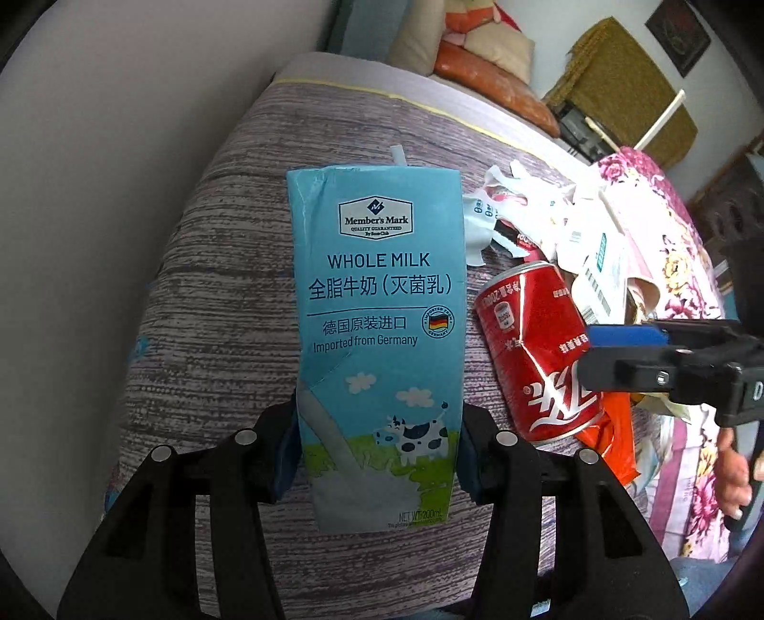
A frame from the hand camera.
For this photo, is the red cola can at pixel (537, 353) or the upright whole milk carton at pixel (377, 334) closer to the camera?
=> upright whole milk carton
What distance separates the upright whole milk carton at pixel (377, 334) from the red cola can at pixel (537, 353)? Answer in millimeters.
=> 103
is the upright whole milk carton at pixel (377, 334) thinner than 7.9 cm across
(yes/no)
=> Yes
